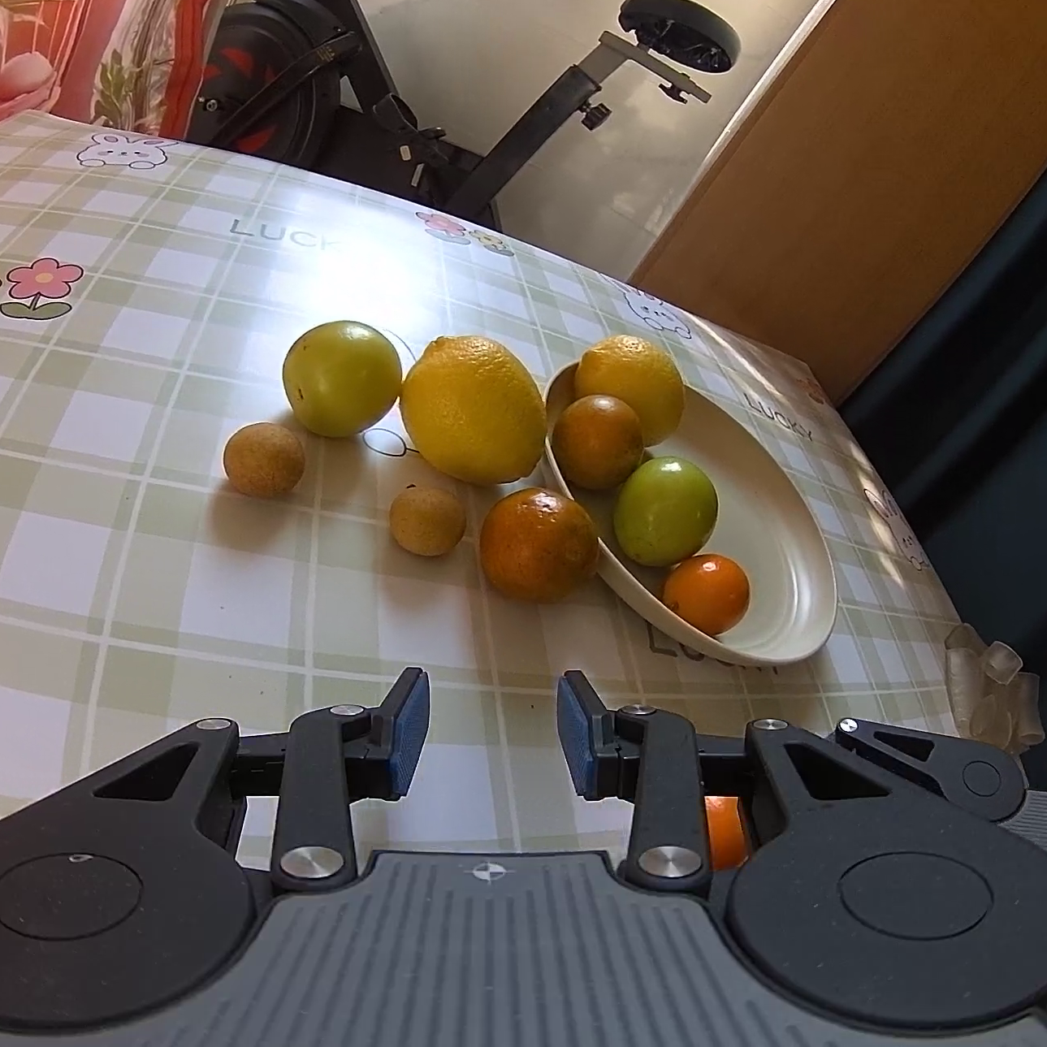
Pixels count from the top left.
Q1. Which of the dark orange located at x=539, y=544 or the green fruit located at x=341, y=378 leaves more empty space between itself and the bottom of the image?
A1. the green fruit

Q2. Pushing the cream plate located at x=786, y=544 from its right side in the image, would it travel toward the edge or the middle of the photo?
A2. the middle

